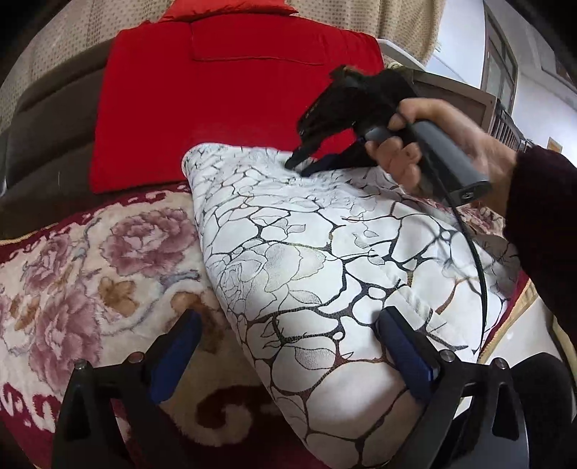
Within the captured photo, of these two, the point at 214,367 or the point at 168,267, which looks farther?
the point at 168,267

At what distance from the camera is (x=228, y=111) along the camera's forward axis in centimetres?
40.5

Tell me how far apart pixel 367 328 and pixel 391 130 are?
157mm

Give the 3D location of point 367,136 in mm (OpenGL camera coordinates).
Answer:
(71, 100, -172)

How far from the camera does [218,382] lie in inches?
4.75

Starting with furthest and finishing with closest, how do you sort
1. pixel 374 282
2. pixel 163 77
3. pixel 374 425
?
pixel 163 77
pixel 374 282
pixel 374 425

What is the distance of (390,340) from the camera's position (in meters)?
0.09

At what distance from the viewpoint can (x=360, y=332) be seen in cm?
10.1

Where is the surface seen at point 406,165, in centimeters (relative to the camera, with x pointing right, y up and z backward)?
(8.9, 6.3, -14.2)

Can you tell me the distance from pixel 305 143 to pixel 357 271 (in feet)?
0.53

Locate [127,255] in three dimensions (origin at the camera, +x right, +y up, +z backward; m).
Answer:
(-0.171, -0.008, -0.190)

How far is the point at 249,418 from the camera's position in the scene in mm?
105

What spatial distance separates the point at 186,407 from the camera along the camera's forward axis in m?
0.10

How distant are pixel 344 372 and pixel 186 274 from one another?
158mm

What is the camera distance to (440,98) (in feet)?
1.95

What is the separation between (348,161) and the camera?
0.795 feet

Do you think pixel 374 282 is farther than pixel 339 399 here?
Yes

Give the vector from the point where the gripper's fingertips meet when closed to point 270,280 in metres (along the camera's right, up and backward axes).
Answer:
(-0.010, 0.017, 0.007)

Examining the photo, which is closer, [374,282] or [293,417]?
[293,417]

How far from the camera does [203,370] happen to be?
0.12 metres

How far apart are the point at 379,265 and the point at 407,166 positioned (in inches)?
3.22

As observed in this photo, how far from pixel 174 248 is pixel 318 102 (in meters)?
0.20

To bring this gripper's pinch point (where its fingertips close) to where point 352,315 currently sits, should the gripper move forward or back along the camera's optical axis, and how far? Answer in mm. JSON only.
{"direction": "back", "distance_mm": 24}

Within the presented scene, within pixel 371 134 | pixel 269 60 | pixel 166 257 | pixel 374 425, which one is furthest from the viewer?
pixel 269 60

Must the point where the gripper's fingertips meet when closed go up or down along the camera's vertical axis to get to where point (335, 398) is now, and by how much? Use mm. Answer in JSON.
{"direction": "down", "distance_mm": 34}

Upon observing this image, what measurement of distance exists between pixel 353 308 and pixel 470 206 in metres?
0.54

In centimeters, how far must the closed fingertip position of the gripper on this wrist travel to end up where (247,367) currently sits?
5.3
